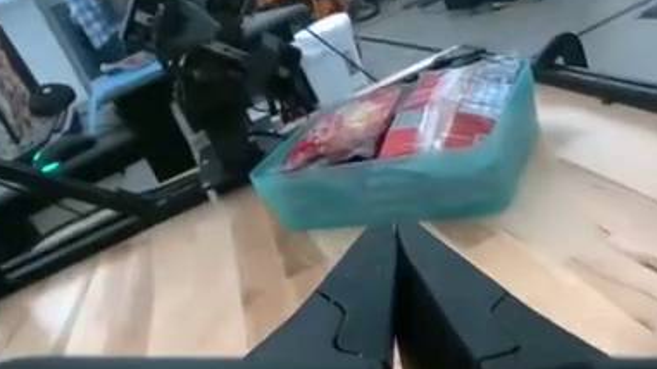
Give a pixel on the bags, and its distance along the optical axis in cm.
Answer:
(407,112), 51.6 cm

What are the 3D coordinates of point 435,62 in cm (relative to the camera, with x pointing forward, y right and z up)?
(84.7, 16.4, 18.6)

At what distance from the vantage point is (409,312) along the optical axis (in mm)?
88

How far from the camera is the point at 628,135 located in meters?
0.479

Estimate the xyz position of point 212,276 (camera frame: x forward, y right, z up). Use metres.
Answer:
(0.562, -0.113, -0.090)

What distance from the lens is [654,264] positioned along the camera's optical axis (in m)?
0.337

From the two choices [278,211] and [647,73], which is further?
[647,73]

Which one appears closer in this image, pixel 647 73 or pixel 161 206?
pixel 161 206

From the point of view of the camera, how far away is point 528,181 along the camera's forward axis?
47.9 cm

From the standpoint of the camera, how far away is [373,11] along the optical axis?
572.8cm

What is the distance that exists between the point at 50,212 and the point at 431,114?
2.578 ft

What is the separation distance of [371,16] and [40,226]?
17.044 feet

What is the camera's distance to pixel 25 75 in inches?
200.18

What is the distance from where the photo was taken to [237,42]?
59.6 centimetres

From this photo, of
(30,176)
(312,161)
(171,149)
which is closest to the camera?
(312,161)

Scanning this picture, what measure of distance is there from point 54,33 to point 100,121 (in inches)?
178.45

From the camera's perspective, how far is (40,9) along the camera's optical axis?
195.80 inches

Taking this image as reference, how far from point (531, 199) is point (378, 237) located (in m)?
0.390
